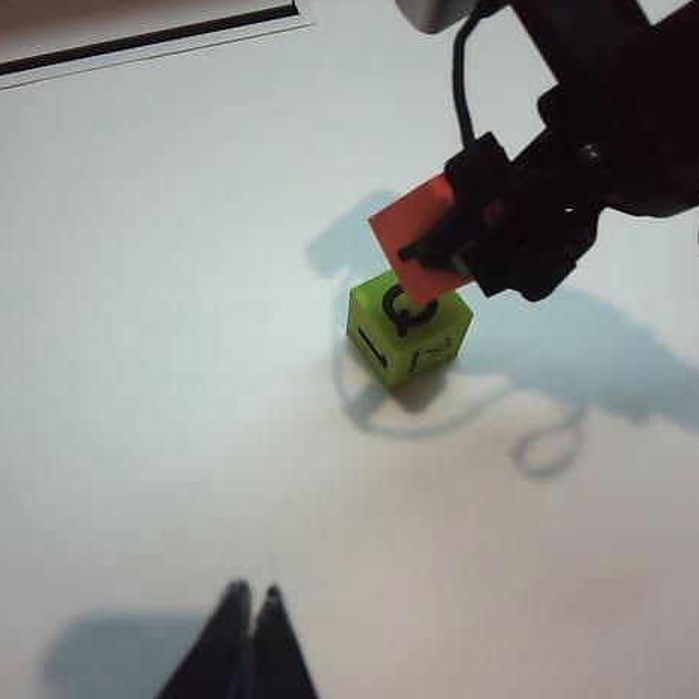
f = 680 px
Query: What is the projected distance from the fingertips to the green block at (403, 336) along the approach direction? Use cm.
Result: 27.0 centimetres
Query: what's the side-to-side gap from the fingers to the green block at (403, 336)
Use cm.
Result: Right 5.1 centimetres
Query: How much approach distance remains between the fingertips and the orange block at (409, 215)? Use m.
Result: 0.251 metres
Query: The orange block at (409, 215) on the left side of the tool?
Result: No
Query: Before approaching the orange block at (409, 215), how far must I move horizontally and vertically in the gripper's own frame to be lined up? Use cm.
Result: Right 4.8 centimetres / down 2.9 centimetres
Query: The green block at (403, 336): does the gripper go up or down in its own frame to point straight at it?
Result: Down
